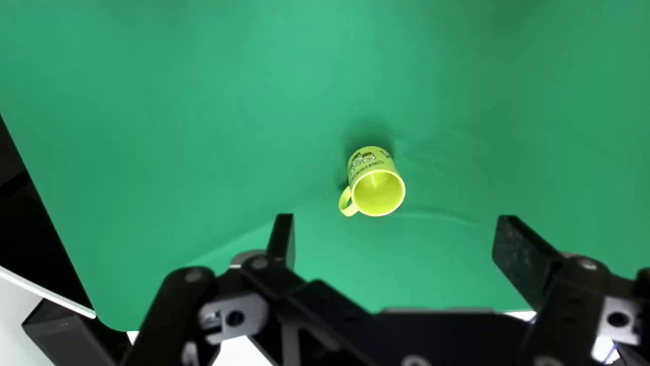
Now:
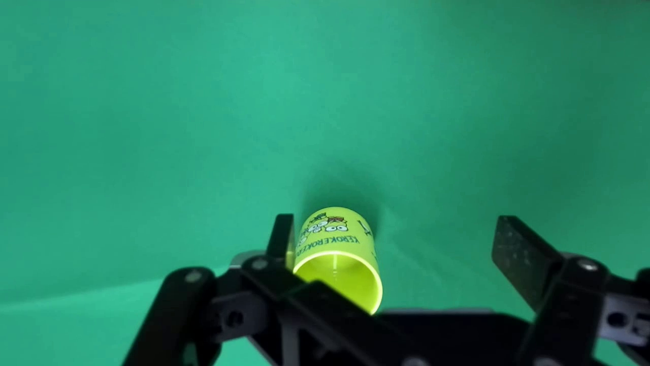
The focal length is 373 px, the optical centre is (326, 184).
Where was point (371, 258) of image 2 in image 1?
[394, 169]
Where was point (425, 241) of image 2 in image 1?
[424, 151]
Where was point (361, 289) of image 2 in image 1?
[393, 189]
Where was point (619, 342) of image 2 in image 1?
on the gripper
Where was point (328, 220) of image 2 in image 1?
[362, 156]
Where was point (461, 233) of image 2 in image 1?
[444, 139]
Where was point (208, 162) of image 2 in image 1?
[282, 144]
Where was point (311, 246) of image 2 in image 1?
[358, 172]
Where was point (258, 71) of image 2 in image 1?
[296, 82]
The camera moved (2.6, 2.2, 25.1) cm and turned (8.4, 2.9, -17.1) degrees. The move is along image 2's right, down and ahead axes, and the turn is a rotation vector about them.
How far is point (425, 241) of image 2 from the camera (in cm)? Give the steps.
In image 1: (424, 151)
Lens distortion: small
With the camera's turn undone = (424, 151) rotated by (-8.4, -2.9, 17.1) degrees = (402, 232)
Parallax in x = 402 − 425 = -23 px
Pixels from centre = 402 − 326 = 76 px
Depth = (focal length × move right − pixels from centre × move ahead) / parallax = (373 × 2.6 − 76 × 25.1) / (-23) = (969.8 − 1907.6) / (-23) = -937.8 / (-23) = 40.8 cm
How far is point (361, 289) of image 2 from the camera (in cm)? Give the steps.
In image 1: (393, 189)
Lens distortion: small
With the camera's turn undone = (393, 189) rotated by (-8.4, -2.9, 17.1) degrees = (362, 260)
Parallax in y = 260 − 289 = -29 px
Pixels from centre = 260 − 184 = 76 px
Depth = (focal length × move down − pixels from centre × move ahead) / parallax = (373 × 2.2 − 76 × 25.1) / (-29) = (820.6 − 1907.6) / (-29) = -1087 / (-29) = 37.5 cm
